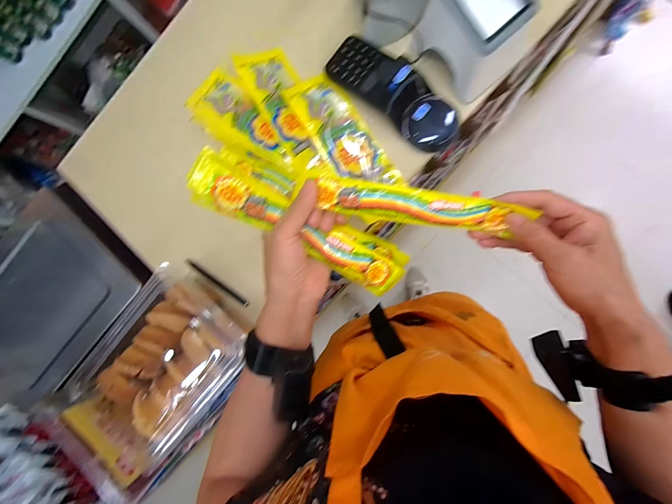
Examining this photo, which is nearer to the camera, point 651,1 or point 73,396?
point 73,396

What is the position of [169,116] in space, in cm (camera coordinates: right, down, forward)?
(-29.9, -24.4, 52.2)

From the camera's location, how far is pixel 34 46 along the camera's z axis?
965 mm

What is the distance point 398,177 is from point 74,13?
1.31 meters

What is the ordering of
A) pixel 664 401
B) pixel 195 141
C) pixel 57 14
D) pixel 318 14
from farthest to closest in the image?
pixel 57 14, pixel 195 141, pixel 318 14, pixel 664 401

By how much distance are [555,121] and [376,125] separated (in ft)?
4.07

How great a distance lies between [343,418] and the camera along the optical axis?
0.809ft

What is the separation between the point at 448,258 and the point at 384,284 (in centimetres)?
118.6

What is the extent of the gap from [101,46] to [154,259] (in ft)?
4.11

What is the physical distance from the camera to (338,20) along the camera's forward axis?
0.47 m

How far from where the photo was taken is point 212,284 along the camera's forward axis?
0.48m

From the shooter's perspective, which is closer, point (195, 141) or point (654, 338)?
point (654, 338)

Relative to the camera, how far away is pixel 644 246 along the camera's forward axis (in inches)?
52.77

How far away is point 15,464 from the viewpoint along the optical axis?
33.9 cm

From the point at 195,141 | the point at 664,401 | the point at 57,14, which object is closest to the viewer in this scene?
the point at 664,401

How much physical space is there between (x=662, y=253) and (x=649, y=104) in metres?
0.65

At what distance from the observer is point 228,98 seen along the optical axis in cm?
44.7

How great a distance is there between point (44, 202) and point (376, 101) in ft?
2.16

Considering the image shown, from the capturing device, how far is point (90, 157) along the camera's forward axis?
0.48 metres

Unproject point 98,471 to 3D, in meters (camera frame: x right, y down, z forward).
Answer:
(-0.316, 0.292, 0.386)

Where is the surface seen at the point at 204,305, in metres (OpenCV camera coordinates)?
(-0.189, 0.076, 0.416)

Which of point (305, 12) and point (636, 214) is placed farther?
point (636, 214)

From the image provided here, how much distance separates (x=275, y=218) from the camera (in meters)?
0.28
